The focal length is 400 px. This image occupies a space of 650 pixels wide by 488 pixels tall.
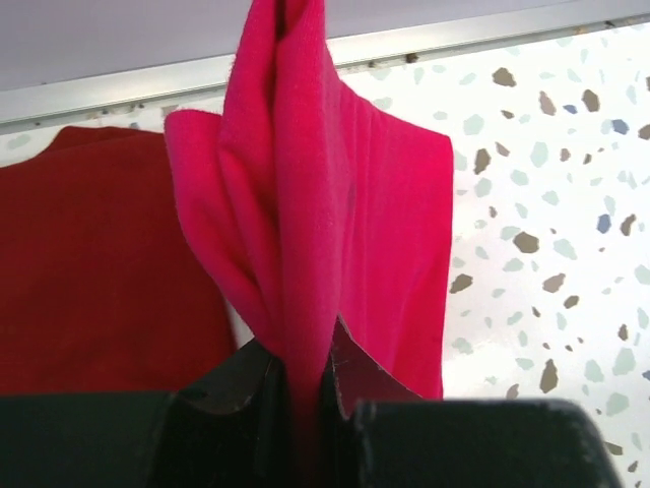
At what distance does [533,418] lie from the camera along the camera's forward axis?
33 millimetres

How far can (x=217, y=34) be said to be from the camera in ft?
0.86

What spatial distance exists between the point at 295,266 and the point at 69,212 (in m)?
0.20

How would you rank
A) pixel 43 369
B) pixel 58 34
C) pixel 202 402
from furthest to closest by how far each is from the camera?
pixel 58 34 → pixel 43 369 → pixel 202 402

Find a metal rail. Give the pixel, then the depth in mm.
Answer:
(457, 36), 299 mm

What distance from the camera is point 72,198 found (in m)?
0.23

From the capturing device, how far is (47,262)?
8.82 inches

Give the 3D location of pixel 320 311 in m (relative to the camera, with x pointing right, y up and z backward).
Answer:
(-0.003, -0.015, -0.093)

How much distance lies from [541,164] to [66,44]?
1.114 feet

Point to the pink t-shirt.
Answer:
(335, 203)

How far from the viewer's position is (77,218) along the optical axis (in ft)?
0.75

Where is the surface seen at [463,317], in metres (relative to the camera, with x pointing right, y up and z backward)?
(0.096, -0.051, -0.287)

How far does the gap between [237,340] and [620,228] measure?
305mm

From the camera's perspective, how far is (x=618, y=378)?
30.5cm

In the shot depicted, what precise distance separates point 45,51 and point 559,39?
14.47 inches

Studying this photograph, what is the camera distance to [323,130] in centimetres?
10.0

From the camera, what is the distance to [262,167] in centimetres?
10.4

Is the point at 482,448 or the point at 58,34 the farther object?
the point at 58,34
